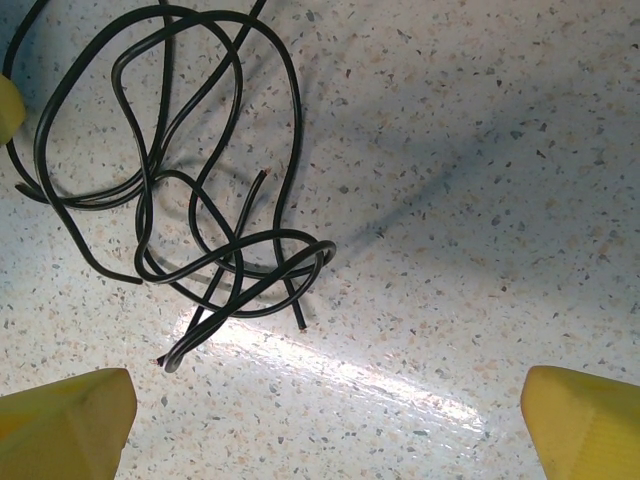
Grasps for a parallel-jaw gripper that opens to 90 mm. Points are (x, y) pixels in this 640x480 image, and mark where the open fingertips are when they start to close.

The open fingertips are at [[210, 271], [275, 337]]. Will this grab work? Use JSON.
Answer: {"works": true}

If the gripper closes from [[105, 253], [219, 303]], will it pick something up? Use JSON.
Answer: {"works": false, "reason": "finger_hits_object"}

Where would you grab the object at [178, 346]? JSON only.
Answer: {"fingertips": [[237, 267], [276, 323]]}

